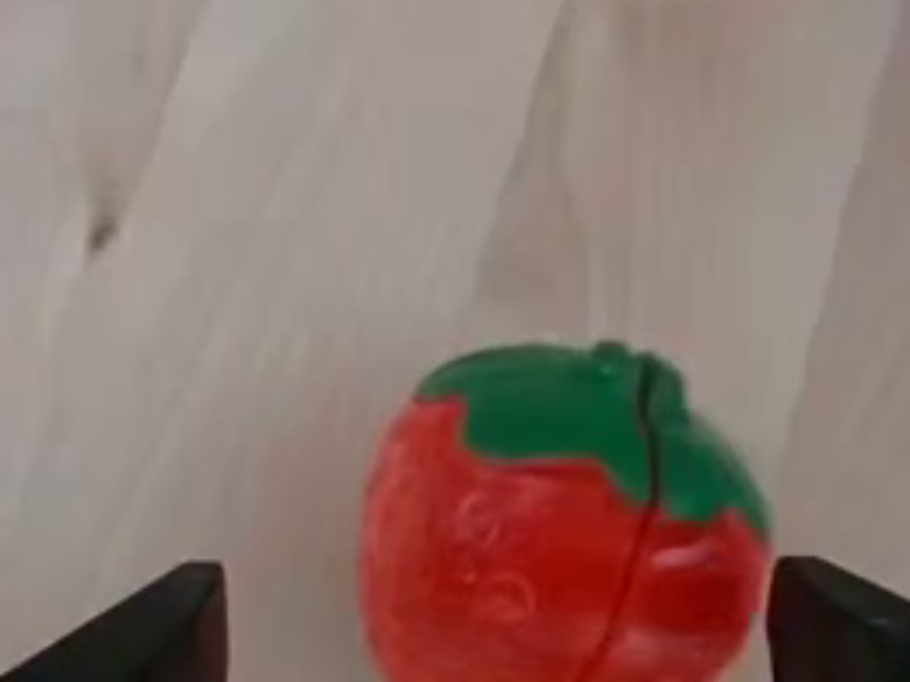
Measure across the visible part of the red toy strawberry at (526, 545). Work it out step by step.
Real size ≈ 4.3 cm
Opposite edges: (365, 545), (768, 545)
Size in pixels = 768 - 365 = 403 px
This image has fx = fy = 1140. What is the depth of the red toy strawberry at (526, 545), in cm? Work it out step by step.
Distance = focal length × real size / size in pixels = 1140 × 4.3 / 403 = 12.2 cm
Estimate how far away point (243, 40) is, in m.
0.15
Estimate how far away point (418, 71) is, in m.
0.16
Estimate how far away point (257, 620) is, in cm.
14.7
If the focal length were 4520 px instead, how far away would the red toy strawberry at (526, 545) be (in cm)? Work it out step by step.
Distance = focal length × real size / size in pixels = 4520 × 4.3 / 403 = 48.2 cm
